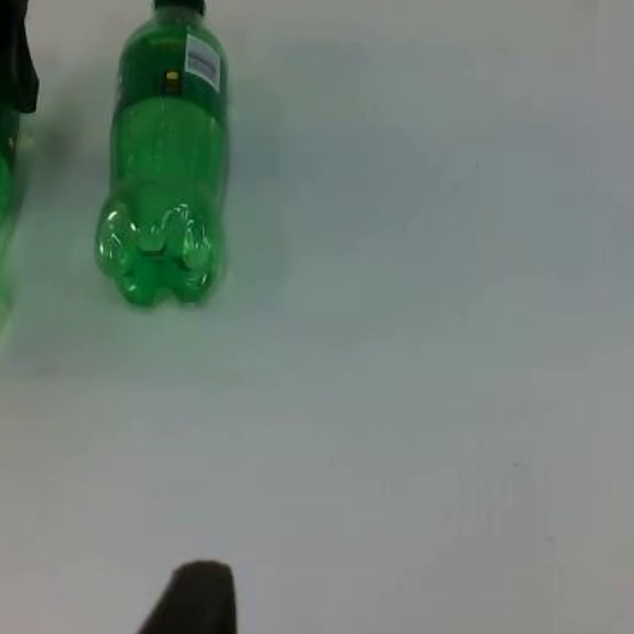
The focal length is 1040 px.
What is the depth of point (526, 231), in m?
0.55
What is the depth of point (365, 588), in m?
0.42
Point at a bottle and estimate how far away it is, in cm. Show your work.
Position in the image: (158, 231)
Edges: (111, 137), (226, 142)
Size in pixels = √((226 − 111)² + (142 − 137)²) = 115 px
True size ≈ 5.9 cm
Distance = focal length × true size ÷ size in pixels = 1040 × 5.9 ÷ 115 = 53.4 cm
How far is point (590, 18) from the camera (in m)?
0.67
